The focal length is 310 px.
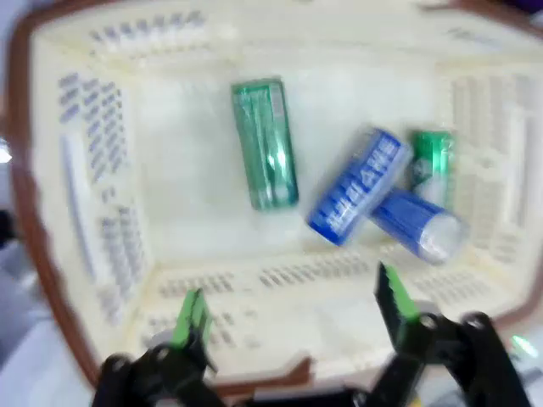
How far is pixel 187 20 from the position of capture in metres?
0.161

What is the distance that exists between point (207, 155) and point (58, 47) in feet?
0.658

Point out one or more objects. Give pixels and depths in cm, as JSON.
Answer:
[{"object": "cans", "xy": [356, 196], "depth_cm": 30.9}]

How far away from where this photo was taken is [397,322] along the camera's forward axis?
105mm

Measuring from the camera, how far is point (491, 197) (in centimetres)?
26.6

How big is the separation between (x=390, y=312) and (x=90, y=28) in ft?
0.703

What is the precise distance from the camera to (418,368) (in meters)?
0.076

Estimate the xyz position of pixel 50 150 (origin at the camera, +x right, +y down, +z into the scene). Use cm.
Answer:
(-12.9, -3.4, 14.3)

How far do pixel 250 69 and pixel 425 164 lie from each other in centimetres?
21.8

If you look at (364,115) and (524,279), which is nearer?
(524,279)

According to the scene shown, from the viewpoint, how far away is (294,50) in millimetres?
279

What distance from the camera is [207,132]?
1.039 ft

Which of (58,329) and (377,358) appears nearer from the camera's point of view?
(58,329)

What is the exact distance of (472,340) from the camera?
79mm

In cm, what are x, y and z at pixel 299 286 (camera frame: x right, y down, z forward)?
(2.7, 7.8, 30.4)

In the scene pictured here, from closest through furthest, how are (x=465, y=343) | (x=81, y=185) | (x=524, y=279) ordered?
(x=465, y=343) < (x=81, y=185) < (x=524, y=279)

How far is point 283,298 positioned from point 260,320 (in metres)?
0.039

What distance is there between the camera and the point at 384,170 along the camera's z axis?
0.989ft
